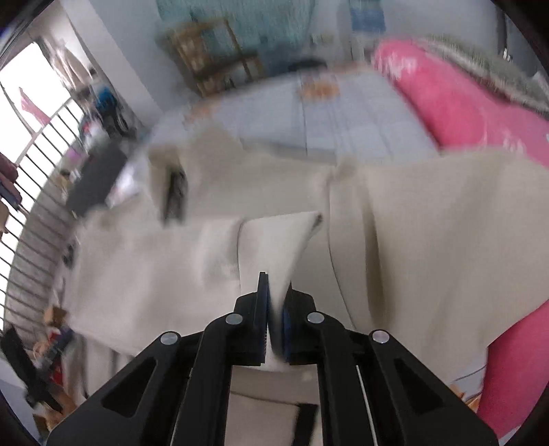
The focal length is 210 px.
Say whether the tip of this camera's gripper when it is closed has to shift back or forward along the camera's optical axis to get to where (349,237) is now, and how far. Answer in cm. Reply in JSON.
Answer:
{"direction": "forward", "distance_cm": 3.2}

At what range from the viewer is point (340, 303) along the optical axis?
0.453ft

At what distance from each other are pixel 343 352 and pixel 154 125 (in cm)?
187.3

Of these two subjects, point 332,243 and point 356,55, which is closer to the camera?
point 332,243

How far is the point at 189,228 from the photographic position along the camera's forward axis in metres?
0.212

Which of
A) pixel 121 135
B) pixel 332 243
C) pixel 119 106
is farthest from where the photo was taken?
pixel 121 135

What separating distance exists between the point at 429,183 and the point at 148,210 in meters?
0.341

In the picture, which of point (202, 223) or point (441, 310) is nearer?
point (441, 310)

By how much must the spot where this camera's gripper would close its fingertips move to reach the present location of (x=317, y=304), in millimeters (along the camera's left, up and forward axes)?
(-32, -19, 12)

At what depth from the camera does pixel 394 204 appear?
150 millimetres

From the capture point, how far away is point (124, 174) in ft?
1.294

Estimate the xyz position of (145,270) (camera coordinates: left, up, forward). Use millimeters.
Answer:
(144, -49, 206)

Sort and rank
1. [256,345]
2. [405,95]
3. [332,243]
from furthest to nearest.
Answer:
[405,95] > [332,243] > [256,345]

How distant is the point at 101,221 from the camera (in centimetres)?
28.8

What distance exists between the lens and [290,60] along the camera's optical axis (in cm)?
130.6

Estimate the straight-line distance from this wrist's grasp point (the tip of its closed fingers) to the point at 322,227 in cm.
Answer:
7.1

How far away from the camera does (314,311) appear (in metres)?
0.084

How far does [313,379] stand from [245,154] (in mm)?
235

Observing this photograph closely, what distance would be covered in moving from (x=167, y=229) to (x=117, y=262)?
0.101 meters

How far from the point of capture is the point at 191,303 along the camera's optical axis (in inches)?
6.68

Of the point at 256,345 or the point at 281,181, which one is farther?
the point at 281,181

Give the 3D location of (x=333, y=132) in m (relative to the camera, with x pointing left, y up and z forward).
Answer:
(-0.080, 0.124, 0.250)

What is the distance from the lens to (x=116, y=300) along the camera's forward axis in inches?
7.74

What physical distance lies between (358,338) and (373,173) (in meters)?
0.157

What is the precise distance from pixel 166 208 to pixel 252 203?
0.425ft

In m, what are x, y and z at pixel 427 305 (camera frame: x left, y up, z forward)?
(-0.104, -0.052, 0.107)

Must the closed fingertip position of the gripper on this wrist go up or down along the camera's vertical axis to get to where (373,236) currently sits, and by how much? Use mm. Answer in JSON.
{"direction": "up", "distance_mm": 29}
